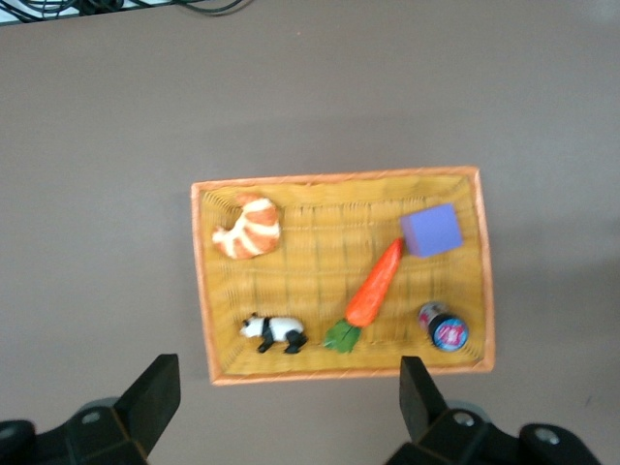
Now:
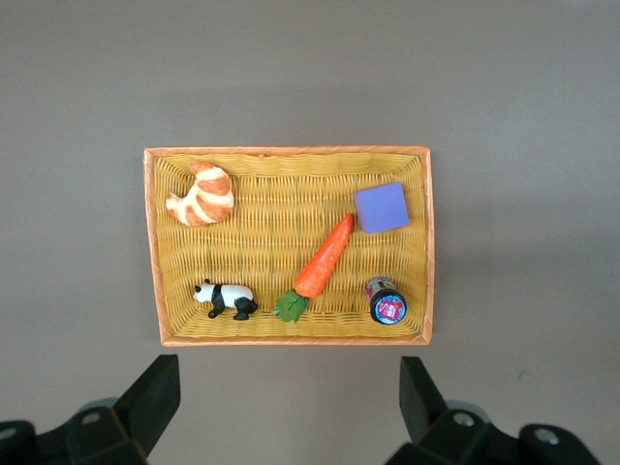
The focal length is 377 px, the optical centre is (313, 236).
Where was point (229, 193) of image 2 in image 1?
[276, 223]
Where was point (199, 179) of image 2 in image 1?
[246, 211]
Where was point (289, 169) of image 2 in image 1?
[334, 196]
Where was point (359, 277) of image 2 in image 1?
[411, 303]
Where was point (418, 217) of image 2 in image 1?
[471, 238]
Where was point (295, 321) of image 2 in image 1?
[349, 352]
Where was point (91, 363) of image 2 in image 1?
hidden
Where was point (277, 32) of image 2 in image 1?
[315, 65]
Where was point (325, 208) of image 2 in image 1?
[372, 234]
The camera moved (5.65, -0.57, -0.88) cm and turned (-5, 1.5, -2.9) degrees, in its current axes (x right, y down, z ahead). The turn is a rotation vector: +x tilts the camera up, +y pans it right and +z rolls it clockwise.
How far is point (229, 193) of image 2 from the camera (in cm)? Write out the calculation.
Match in image 1: (276, 223)
Lens distortion: small
With the camera's turn undone = (276, 223) rotated by (5, -1.5, 2.9) degrees = (267, 188)
Shift in x = 267 - 229 = 38 px
Pixels from centre = 267 - 313 = -46 px
Depth = (focal length * move right - pixels from centre * move ahead) / shift = (377 * 5.65 - (-46) * (-0.88)) / 38 = (2130.05 - 40.48) / 38 = 2089.57 / 38 = 55.0 cm
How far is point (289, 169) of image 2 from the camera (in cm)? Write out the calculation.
Match in image 1: (334, 196)
Lens distortion: small
With the camera's turn undone = (334, 196) rotated by (5, -1.5, 2.9) degrees = (327, 163)
Shift in x = 327 - 289 = 38 px
Pixels from centre = 327 - 313 = 14 px
Depth = (focal length * move right - pixels from centre * move ahead) / shift = (377 * 5.65 - 14 * (-0.88)) / 38 = (2130.05 - (-12.32)) / 38 = 2142.37 / 38 = 56.4 cm
